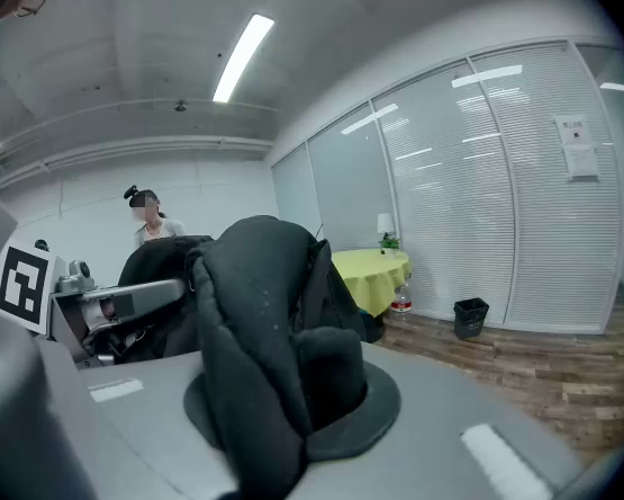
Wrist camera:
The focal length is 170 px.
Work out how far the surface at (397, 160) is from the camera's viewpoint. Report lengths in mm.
1578

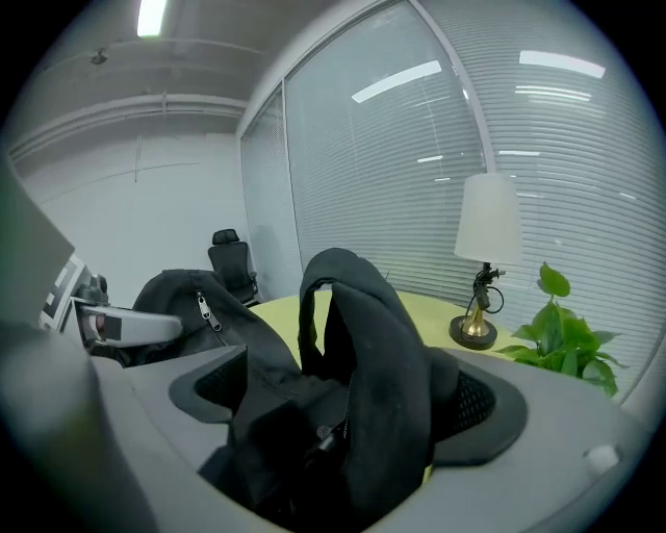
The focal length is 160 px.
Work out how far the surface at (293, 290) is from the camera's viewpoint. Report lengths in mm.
1378

